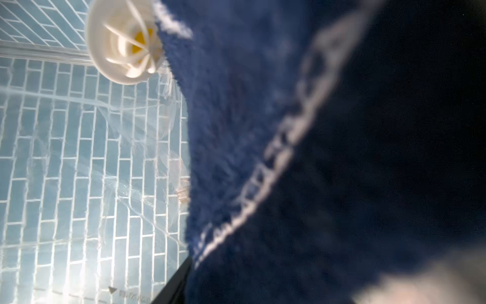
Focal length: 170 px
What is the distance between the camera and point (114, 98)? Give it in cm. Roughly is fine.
61 centimeters.
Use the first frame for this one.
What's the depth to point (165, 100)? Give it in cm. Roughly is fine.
65 centimeters.
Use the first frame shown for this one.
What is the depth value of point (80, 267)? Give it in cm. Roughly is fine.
53 centimeters.
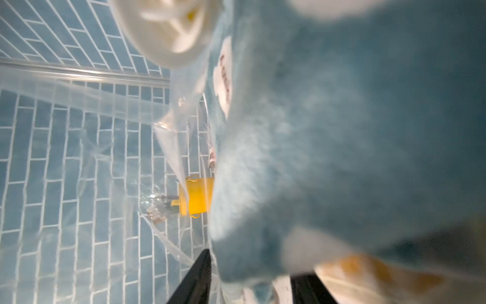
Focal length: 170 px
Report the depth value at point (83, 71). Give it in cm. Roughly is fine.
56 centimeters.
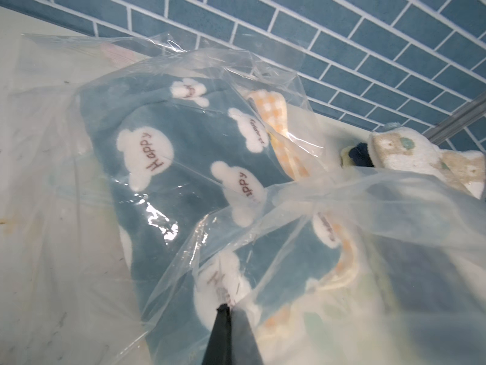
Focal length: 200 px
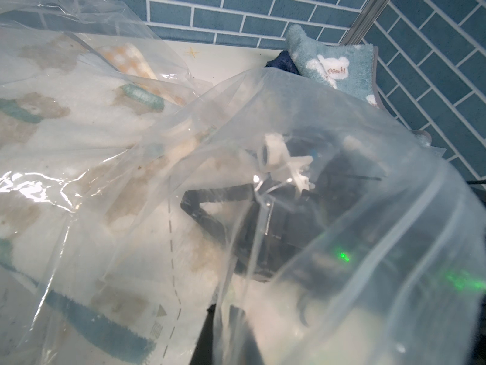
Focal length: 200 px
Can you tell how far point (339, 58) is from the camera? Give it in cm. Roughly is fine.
42 centimeters.
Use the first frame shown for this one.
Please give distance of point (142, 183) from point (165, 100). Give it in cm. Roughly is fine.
30 centimeters.
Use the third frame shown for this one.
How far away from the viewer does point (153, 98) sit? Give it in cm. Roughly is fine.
21 centimeters.
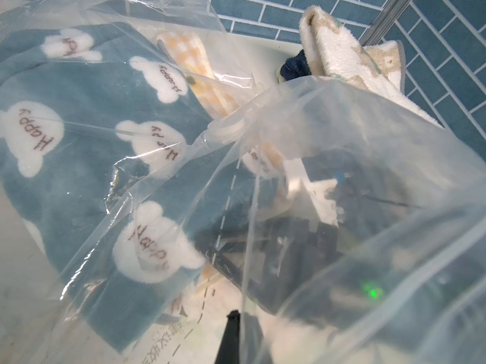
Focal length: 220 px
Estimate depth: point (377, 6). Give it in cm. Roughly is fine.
56 centimeters.
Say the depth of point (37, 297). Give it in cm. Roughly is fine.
19 centimeters.
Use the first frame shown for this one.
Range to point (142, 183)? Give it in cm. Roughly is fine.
60 centimeters.
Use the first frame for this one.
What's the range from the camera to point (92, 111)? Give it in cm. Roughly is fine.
59 centimeters.
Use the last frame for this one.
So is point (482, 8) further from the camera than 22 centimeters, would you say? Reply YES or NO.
YES.
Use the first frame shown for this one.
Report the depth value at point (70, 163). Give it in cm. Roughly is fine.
56 centimeters.
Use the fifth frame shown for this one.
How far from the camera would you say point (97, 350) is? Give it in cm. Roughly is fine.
19 centimeters.
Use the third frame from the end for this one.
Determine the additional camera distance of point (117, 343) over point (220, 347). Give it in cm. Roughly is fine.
10 centimeters.
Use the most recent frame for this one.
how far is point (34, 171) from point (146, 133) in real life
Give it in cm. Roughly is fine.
9 centimeters.
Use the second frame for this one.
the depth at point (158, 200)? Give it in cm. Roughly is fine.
59 centimeters.
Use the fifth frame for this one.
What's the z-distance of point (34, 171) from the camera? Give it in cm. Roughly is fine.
18 centimeters.
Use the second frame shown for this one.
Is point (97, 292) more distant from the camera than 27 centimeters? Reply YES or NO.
YES.
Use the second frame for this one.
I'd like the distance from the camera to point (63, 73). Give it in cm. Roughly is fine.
55 centimeters.
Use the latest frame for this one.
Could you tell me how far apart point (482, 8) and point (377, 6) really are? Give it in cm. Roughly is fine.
20 centimeters.
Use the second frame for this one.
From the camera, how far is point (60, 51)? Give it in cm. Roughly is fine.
49 centimeters.
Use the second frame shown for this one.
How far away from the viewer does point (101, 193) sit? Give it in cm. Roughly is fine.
54 centimeters.
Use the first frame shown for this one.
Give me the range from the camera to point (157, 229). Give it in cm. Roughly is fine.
60 centimeters.
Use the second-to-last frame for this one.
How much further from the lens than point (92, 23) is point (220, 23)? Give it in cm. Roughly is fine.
11 centimeters.
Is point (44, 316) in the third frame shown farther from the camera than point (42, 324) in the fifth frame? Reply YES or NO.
NO.
